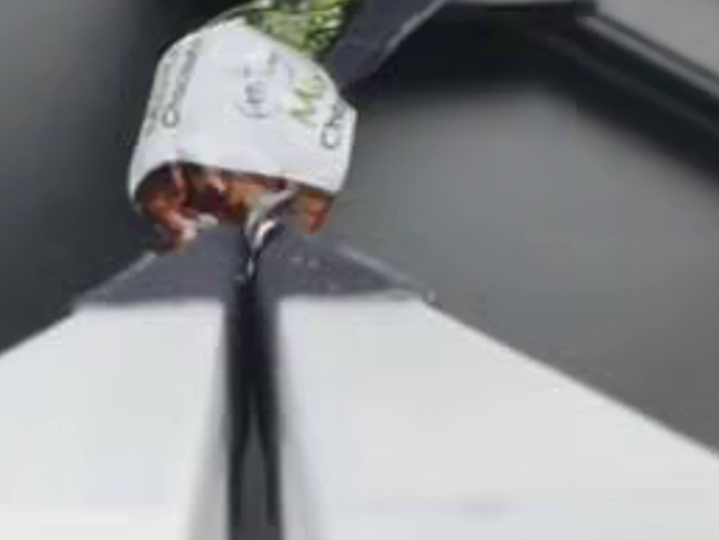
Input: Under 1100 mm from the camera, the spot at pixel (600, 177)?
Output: yes
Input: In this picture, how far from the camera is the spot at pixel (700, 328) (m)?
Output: 0.587 m
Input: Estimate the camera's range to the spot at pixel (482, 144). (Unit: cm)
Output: 60.1 cm
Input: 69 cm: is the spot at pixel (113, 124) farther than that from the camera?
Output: no
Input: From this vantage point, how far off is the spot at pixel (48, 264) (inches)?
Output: 18.3 in
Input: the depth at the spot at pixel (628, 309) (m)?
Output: 0.576 m
